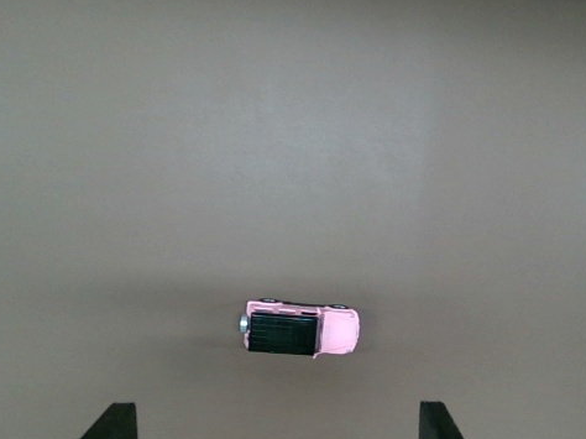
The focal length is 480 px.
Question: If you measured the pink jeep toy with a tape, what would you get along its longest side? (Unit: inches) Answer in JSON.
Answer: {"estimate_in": 5.2}

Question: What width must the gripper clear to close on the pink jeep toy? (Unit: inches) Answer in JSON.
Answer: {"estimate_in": 2.1}

